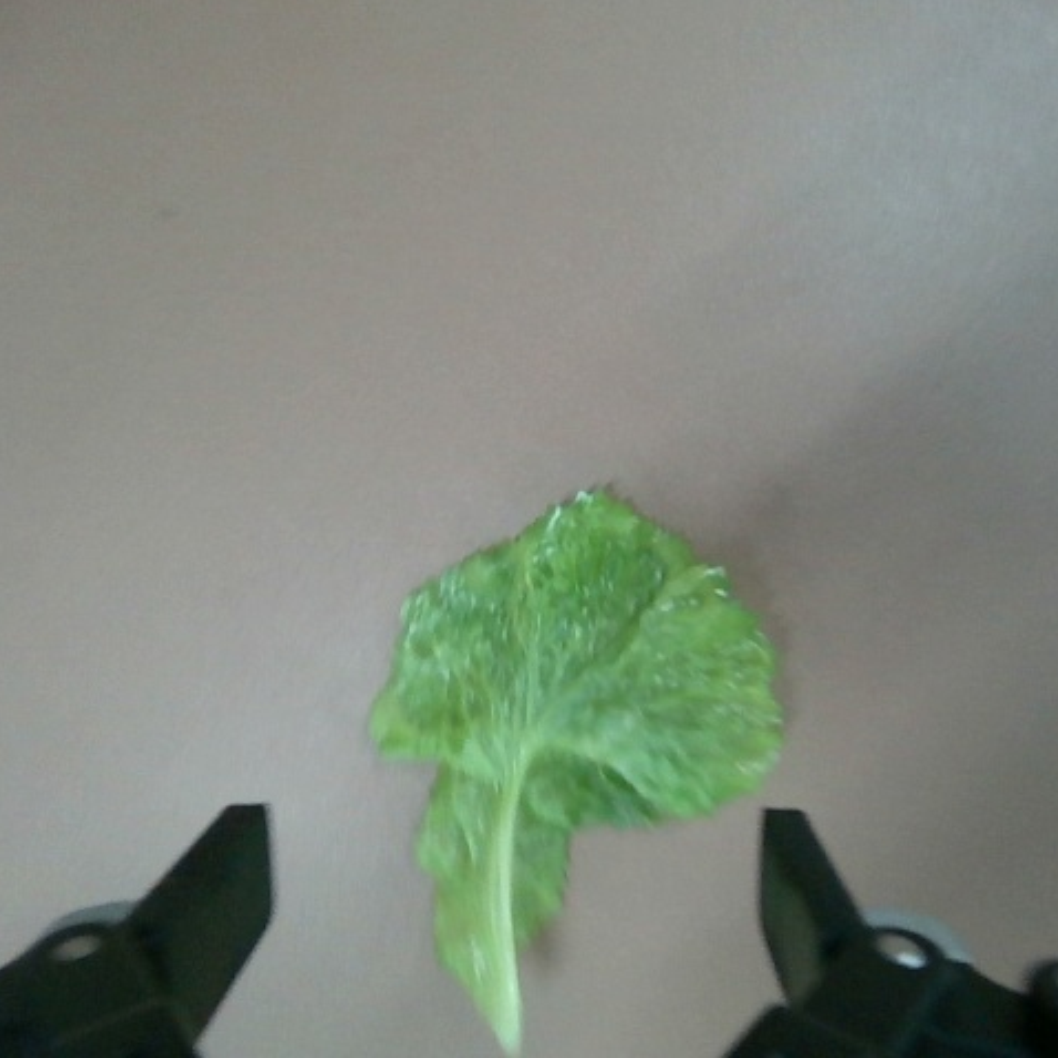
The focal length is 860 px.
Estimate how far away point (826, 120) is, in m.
0.28
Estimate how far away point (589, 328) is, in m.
0.29
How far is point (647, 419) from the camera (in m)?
0.29
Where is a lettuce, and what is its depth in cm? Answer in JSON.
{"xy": [585, 671], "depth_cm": 27.6}
